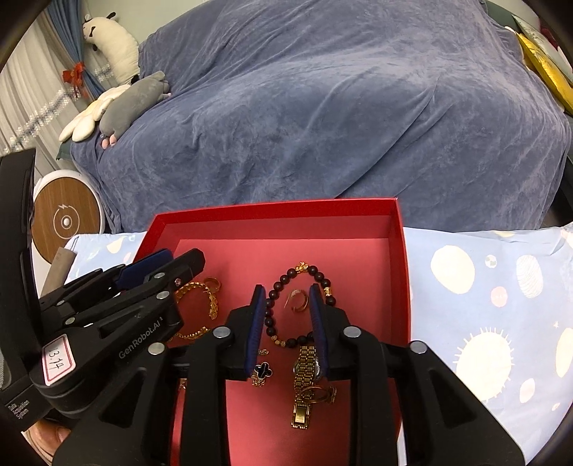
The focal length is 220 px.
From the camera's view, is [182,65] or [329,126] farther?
[182,65]

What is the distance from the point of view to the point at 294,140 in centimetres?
55.5

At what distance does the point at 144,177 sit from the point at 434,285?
966 millimetres

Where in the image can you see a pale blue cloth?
(494, 304)

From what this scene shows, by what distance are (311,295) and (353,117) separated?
510mm

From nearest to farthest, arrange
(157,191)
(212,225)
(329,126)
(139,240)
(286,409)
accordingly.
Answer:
1. (286,409)
2. (212,225)
3. (139,240)
4. (329,126)
5. (157,191)

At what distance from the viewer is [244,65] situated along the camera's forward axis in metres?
0.701

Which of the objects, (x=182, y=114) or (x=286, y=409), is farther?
(x=182, y=114)

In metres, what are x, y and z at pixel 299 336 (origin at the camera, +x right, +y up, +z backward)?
(0.010, -0.079, -0.155)

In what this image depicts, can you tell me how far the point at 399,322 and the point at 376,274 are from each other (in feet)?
0.180

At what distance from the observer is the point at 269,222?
7.66 inches

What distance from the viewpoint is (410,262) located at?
0.168m

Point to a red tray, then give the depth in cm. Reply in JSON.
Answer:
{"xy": [401, 273], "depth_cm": 12.4}

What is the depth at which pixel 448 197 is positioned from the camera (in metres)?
0.508

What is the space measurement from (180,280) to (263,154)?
1.765 ft

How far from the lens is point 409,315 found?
3.85 inches

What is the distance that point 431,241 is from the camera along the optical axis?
17.1 cm

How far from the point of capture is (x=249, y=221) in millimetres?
199

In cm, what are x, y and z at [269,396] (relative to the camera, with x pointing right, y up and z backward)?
(-1.3, -12.4, -13.3)
